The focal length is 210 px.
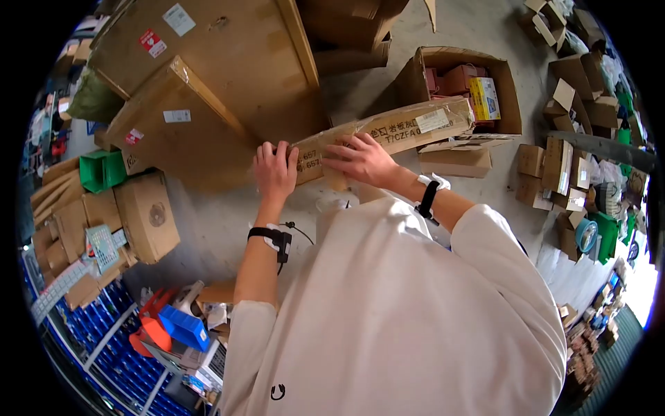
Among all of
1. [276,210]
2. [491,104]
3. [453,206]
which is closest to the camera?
[453,206]

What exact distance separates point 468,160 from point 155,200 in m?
2.17

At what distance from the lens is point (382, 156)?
421 mm

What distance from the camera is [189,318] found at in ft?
3.96

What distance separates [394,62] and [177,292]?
254.0 centimetres

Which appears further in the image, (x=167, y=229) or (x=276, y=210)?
(x=167, y=229)

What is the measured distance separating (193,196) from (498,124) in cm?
201.0

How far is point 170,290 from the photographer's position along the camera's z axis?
1503 millimetres

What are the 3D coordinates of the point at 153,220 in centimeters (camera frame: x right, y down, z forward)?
(-142.9, 4.1, 117.4)

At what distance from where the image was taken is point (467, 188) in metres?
1.29

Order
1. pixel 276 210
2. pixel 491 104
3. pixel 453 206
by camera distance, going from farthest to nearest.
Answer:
1. pixel 491 104
2. pixel 276 210
3. pixel 453 206

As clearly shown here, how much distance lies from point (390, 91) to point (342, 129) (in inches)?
37.53

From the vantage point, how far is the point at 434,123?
16.75 inches

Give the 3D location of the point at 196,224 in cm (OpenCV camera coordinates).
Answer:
(-111.6, 7.2, 139.9)

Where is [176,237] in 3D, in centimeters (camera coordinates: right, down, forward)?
(-136.6, 19.4, 139.8)

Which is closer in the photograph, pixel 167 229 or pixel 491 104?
pixel 491 104

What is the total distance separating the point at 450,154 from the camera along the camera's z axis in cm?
102.6

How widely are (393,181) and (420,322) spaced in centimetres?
28.7

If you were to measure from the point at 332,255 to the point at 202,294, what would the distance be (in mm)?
1523

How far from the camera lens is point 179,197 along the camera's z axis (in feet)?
4.31

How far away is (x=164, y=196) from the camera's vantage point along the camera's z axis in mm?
1281

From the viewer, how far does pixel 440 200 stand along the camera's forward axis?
1.206 ft
